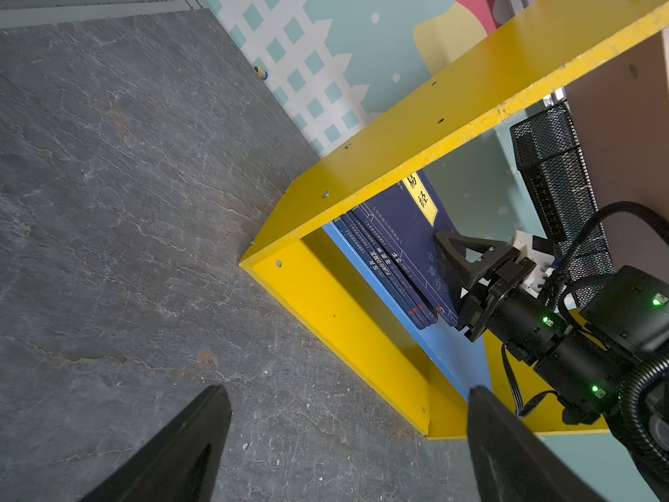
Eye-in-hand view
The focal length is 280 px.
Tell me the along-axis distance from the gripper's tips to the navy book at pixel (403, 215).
23.7 centimeters or so.
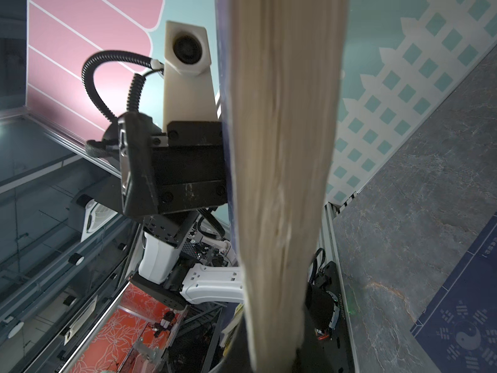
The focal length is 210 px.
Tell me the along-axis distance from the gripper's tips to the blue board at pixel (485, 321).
6.0 centimeters or so.
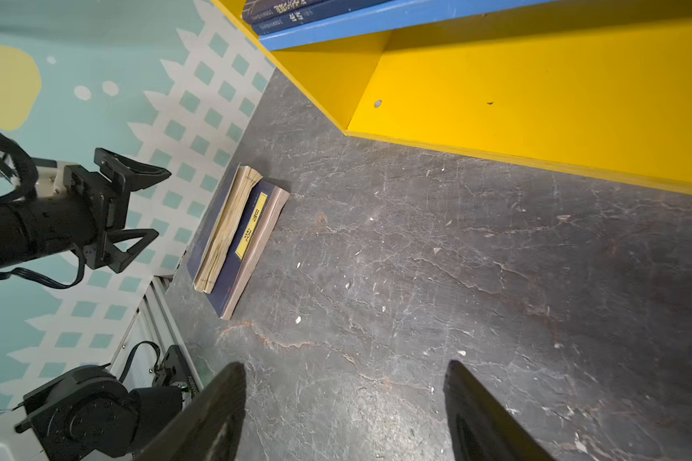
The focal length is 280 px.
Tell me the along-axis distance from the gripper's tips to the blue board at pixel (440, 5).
9.4 centimeters or so.
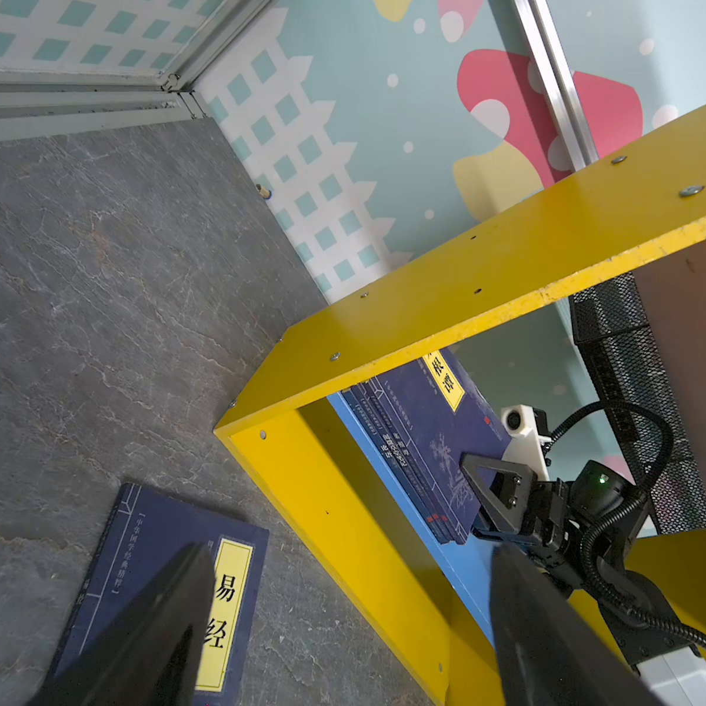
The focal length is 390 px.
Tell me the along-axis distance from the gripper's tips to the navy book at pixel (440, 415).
24.9 centimeters or so.
